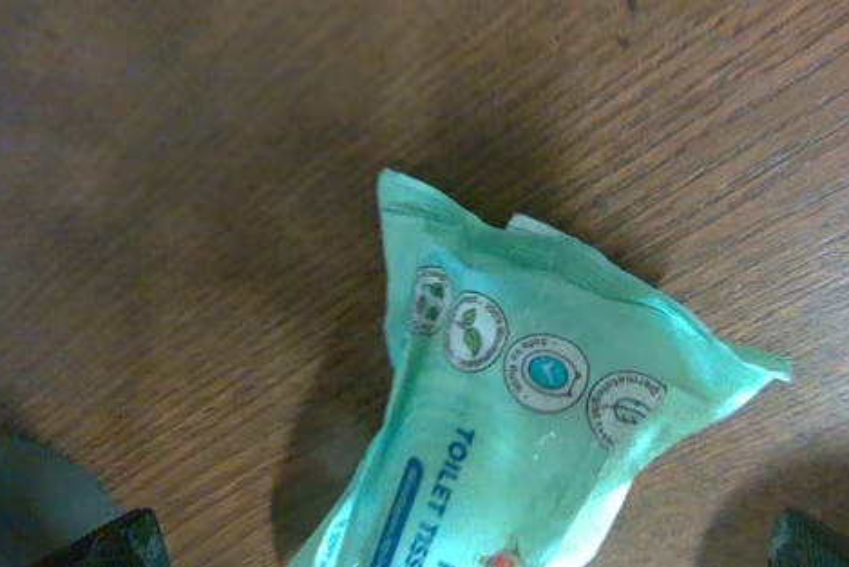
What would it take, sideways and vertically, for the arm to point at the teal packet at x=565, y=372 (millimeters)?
Needs 16 mm to the right and 22 mm up to point at the teal packet at x=565, y=372.
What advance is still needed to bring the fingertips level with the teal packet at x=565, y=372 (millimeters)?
Approx. 16 mm.
